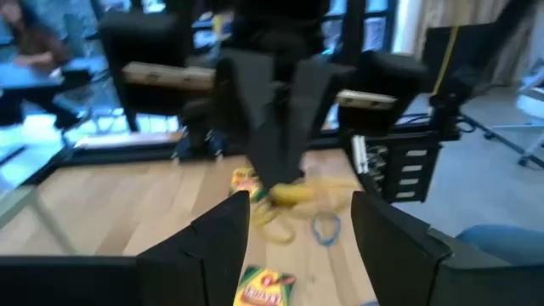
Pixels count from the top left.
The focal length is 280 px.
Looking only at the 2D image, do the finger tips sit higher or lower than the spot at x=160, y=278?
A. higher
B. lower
A
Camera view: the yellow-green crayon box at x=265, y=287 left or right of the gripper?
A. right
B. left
B
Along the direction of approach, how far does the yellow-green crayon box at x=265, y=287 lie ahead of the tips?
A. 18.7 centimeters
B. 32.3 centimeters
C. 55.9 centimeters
A
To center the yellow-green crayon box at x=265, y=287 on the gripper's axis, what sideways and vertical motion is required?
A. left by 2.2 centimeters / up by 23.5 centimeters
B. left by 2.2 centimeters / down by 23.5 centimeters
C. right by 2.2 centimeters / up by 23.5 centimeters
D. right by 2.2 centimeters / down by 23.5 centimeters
B
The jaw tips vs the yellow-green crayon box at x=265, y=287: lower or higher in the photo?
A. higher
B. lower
A
